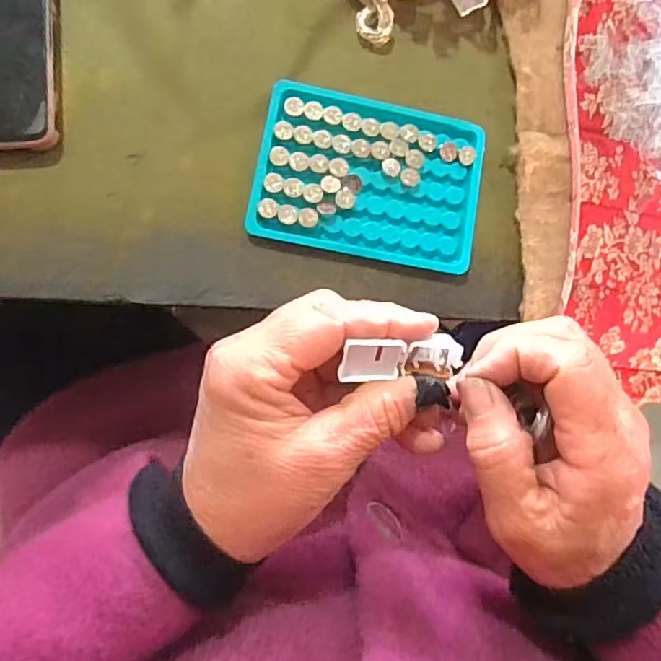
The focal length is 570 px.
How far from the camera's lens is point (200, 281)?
324mm

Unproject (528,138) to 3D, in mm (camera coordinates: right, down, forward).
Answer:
(122, -118, 333)

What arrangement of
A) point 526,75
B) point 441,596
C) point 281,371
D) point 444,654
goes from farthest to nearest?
point 526,75 > point 441,596 > point 444,654 > point 281,371

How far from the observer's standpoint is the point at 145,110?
32.6 centimetres

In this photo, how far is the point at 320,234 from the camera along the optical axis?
0.324m

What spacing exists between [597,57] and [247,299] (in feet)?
0.892

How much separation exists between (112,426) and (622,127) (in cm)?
41.0

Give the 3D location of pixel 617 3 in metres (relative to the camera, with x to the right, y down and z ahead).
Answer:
(0.191, -0.217, 0.348)

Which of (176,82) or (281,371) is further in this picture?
(176,82)

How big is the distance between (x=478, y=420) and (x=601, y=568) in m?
0.075

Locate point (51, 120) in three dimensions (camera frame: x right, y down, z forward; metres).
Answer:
(-0.151, -0.115, 0.308)

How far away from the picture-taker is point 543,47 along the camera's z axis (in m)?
0.340

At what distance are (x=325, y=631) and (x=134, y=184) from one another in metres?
0.247

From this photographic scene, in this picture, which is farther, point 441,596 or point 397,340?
point 441,596

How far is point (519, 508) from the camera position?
23.5 centimetres

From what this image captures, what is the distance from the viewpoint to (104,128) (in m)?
0.323

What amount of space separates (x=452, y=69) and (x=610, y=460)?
252 mm

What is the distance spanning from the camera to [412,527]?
363 millimetres

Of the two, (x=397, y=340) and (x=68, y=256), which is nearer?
(x=397, y=340)

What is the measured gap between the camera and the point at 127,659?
23.8cm

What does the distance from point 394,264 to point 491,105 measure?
123 millimetres

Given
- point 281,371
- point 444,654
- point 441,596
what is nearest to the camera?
point 281,371

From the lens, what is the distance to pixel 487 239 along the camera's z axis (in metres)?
0.343
